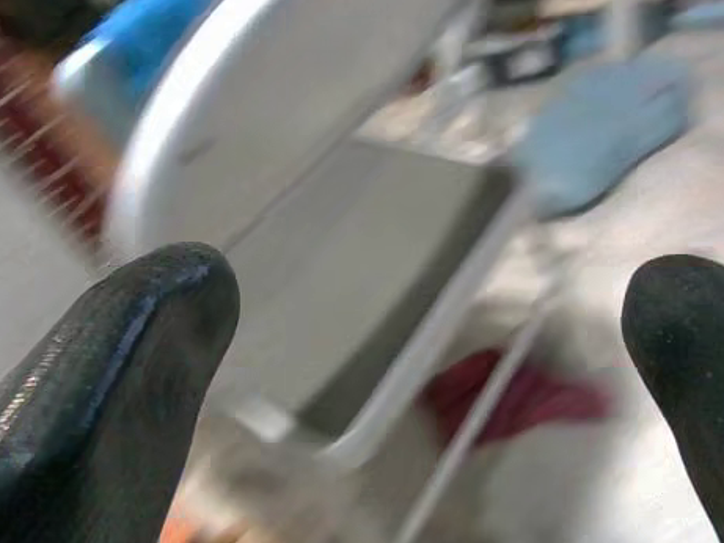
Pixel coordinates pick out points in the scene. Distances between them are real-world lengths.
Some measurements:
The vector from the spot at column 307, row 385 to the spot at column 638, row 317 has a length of 482 mm.
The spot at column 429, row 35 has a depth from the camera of 555 mm.
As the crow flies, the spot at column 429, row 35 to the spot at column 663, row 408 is 516 mm.
